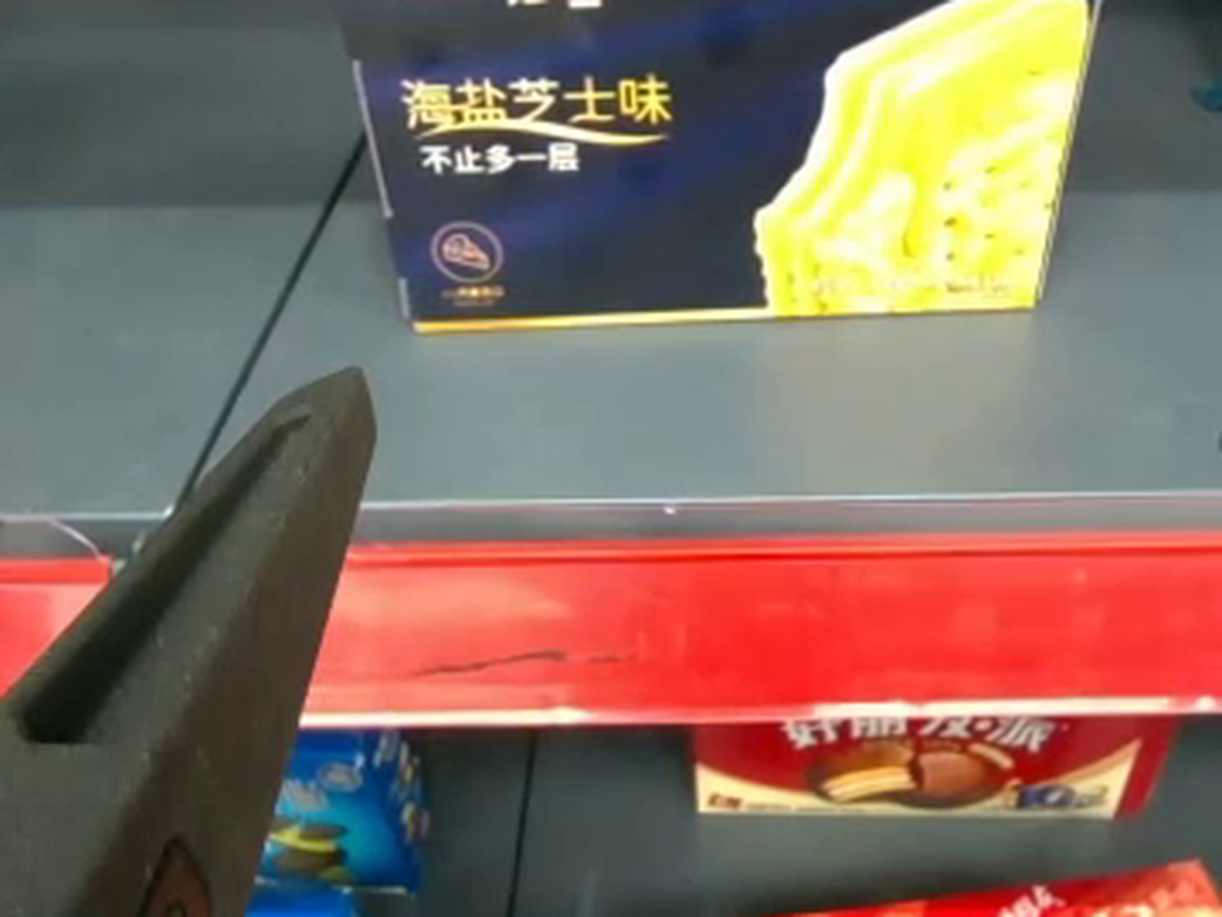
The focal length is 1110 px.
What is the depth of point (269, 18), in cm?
49.6
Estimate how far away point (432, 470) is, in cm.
26.5
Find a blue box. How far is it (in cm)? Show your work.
Position in the image: (731, 86)
Edge pixels: (357, 93), (1087, 66)
Size in the image = sqrt((1087 - 357)^2 + (93 - 66)^2) = 730 px
Real size ≈ 18.6 cm
Distance = focal length * real size / size in the image = 1110 * 18.6 / 730 = 28.3 cm
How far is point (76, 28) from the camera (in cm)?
49.2
